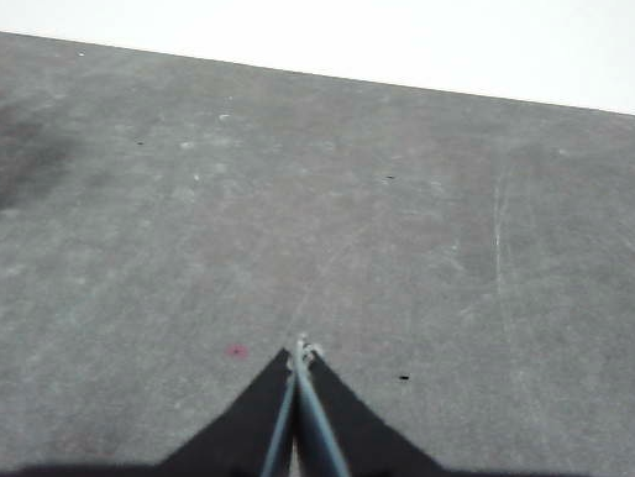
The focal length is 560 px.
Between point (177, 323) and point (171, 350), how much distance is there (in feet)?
0.067

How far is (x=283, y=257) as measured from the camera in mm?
368

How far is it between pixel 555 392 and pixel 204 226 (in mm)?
242

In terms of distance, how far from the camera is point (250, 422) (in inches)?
3.57

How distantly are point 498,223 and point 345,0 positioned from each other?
1.250 feet

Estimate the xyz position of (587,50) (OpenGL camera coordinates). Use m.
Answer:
(0.329, 0.230, -0.699)

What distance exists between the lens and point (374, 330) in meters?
0.318

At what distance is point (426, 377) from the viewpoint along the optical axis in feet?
0.959

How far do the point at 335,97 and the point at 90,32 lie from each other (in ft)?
1.099

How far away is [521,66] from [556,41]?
0.046 meters

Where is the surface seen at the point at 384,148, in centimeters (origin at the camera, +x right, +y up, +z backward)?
(6.6, 8.8, -54.9)

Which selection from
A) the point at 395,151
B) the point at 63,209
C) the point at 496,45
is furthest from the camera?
the point at 496,45

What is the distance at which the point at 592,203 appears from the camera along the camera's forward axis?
500 millimetres

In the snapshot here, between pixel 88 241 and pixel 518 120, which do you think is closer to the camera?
pixel 88 241

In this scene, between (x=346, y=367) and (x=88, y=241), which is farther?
(x=88, y=241)

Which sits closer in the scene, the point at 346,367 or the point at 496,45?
the point at 346,367

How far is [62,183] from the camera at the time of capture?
413mm

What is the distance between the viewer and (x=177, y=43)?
72.6 centimetres

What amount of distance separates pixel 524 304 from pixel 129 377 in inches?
9.52

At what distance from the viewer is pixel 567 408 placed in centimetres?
28.7

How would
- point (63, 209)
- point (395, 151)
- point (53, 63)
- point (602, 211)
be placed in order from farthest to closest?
point (53, 63) > point (395, 151) > point (602, 211) > point (63, 209)

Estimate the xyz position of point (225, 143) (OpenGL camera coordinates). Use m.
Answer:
(-0.085, 0.087, -0.512)

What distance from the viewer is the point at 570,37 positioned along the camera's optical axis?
0.693 meters
